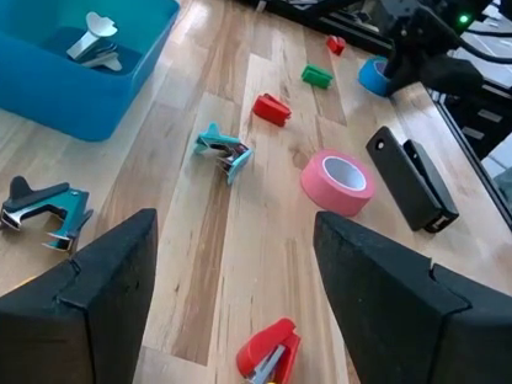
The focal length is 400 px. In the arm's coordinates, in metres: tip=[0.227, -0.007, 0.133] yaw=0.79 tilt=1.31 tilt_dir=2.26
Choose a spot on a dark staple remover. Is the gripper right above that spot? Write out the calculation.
Dark staple remover: pixel (44, 206)
Spot straight below the gripper: below the picture
Gap right in the picture ≈ -0.072 m
Gap up in the picture ≈ 0.099 m
Picture right, in the arm's axes = (cos(yaw), sin(yaw)) = (cos(0.79), sin(0.79)) = (0.704, 0.710)
Picture up, in the arm's axes = (-sin(yaw), cos(yaw)) = (-0.710, 0.704)
Move = gap right * picture right + gap up * picture up = -0.072 * (0.704, 0.710) + 0.099 * (-0.710, 0.704) = (-0.121, 0.019) m
New position = tip + move = (0.227, -0.007) + (-0.121, 0.019) = (0.106, 0.012) m
Distance to move = sqrt((-0.121)^2 + 0.019^2) = 0.122 m
Lined up (within 0.02 m)? 0.122 >= 0.02, so no
